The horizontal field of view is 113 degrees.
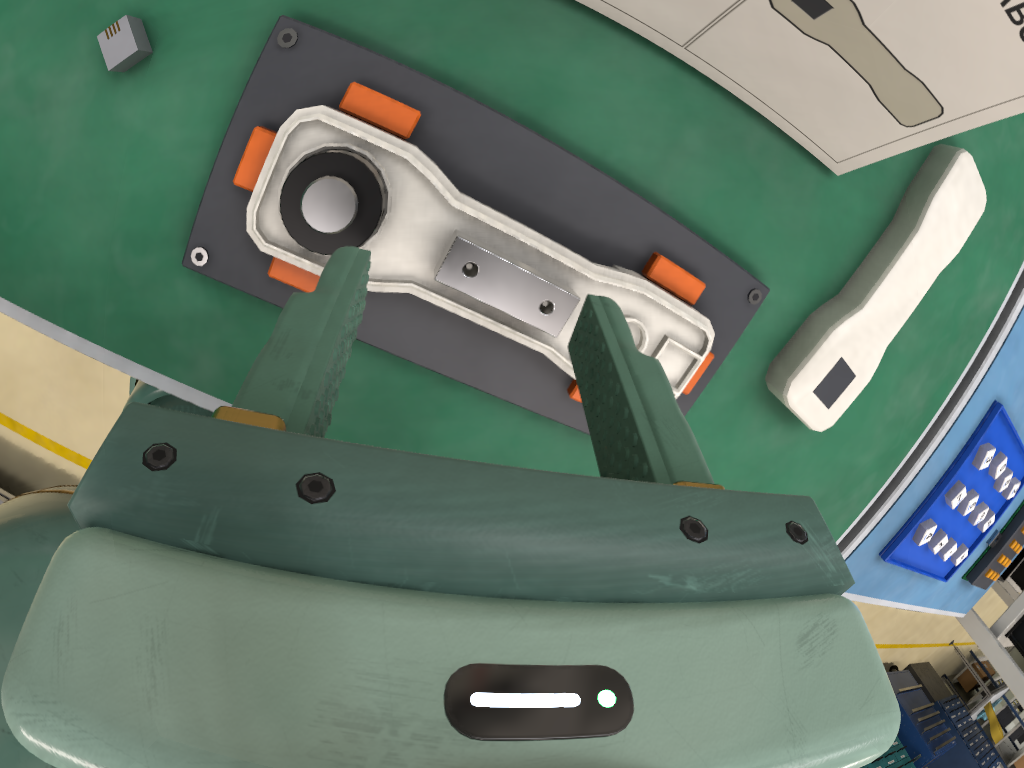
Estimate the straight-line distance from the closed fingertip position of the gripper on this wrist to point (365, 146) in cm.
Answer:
7.2

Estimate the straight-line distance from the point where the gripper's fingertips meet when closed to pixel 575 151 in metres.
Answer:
0.10

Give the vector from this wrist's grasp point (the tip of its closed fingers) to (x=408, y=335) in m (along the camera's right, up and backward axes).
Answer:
(-0.033, -0.004, -0.067)

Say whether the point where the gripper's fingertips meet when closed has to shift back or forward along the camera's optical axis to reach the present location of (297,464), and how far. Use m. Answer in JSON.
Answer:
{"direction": "back", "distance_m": 0.091}

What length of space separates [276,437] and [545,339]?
0.16 metres

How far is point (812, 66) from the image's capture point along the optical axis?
6.16 inches

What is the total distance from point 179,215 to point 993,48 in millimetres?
328

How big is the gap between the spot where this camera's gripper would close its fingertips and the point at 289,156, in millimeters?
88

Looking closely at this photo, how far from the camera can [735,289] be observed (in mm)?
231

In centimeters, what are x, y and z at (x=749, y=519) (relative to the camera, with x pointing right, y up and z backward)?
(3.6, -2.1, -7.2)

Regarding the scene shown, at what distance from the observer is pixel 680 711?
1.78 inches

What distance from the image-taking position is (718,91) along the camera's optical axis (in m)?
0.20

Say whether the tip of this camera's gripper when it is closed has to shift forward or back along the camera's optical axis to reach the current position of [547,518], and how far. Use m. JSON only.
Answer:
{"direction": "back", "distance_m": 0.087}

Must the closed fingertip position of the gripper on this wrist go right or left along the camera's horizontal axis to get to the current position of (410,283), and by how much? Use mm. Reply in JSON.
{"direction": "left", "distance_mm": 26}

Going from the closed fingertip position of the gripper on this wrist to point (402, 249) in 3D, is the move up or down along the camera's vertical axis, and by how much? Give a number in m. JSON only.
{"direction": "up", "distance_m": 0.025}

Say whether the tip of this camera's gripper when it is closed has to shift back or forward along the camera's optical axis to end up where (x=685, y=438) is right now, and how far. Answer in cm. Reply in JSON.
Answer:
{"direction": "back", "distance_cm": 4.5}

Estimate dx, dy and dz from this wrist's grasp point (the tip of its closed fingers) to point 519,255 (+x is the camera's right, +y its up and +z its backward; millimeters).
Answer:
(14, 24, -42)

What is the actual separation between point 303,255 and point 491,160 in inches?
3.14

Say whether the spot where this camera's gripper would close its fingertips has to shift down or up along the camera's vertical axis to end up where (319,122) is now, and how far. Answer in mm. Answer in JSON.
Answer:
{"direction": "up", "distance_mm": 66}

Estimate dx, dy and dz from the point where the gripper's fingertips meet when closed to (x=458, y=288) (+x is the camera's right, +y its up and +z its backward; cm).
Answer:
(-0.8, 0.9, -3.2)
